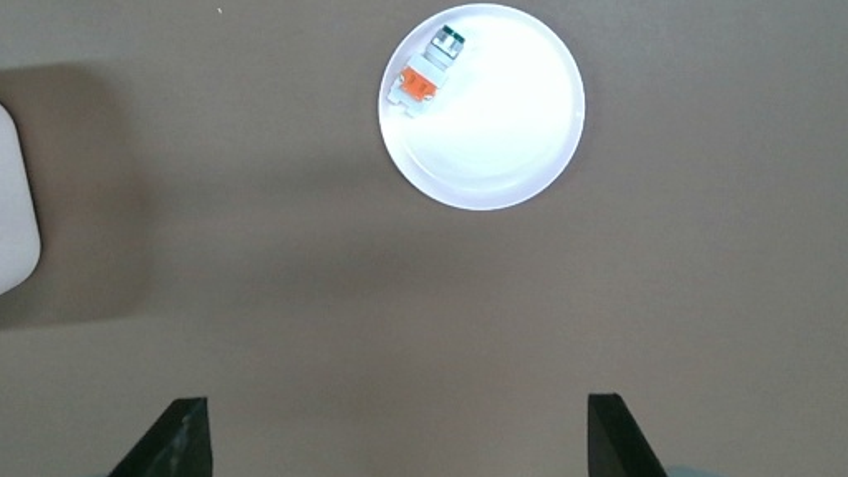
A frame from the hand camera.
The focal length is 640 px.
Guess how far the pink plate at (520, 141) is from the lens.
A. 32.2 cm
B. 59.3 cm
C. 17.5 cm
B

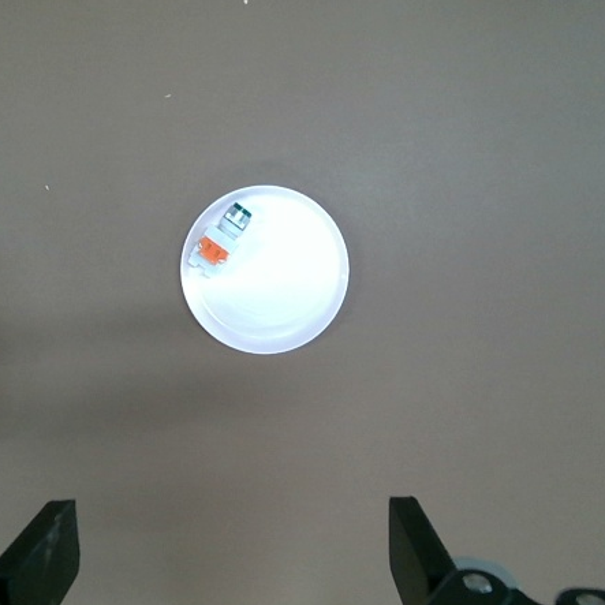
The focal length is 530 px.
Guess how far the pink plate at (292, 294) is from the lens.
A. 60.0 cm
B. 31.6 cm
A

